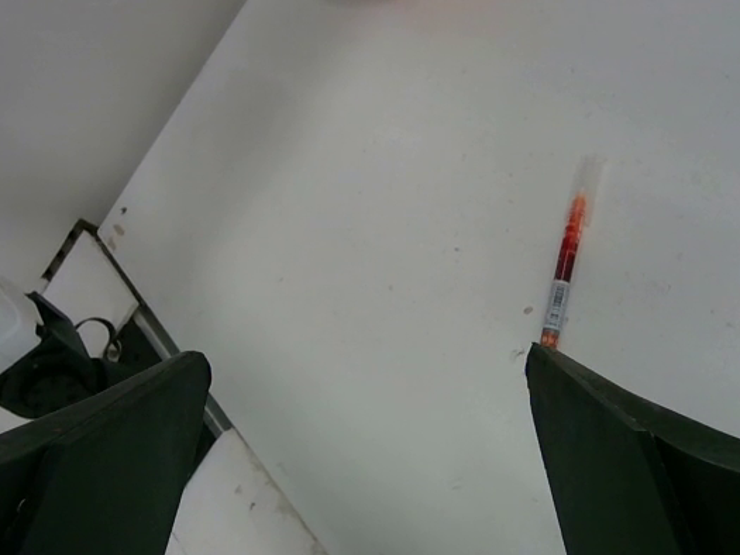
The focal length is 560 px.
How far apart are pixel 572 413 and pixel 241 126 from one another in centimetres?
54.0

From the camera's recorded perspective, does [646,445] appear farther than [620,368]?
No

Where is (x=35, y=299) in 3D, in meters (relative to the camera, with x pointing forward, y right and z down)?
(0.421, -0.250, 0.016)

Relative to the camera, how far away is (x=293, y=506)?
39.1cm

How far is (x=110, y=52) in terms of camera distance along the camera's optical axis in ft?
2.125

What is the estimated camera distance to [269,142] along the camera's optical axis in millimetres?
549

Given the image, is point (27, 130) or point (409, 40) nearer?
point (409, 40)

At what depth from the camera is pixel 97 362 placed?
0.463m

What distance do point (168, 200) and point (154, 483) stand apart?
0.551m

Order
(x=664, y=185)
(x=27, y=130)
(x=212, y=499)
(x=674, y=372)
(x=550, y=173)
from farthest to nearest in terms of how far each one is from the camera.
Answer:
1. (x=27, y=130)
2. (x=212, y=499)
3. (x=550, y=173)
4. (x=664, y=185)
5. (x=674, y=372)

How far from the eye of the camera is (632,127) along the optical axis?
342 millimetres

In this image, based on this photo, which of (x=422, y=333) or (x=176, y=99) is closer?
(x=422, y=333)

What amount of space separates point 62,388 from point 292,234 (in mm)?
213

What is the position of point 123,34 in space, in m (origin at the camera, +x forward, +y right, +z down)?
(0.647, -0.283, -0.279)

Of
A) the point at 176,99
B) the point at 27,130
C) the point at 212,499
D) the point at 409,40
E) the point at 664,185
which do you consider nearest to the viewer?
the point at 664,185

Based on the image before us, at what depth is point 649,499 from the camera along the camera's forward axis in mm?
79

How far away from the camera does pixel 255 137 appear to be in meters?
0.566

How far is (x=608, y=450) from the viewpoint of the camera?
0.094 metres

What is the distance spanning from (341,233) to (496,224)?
0.134 metres

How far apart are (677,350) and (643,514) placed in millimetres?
237

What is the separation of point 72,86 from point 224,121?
191mm

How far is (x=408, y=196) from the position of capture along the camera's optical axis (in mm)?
426

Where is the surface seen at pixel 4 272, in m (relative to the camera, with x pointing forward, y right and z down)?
(0.698, -0.453, -0.006)
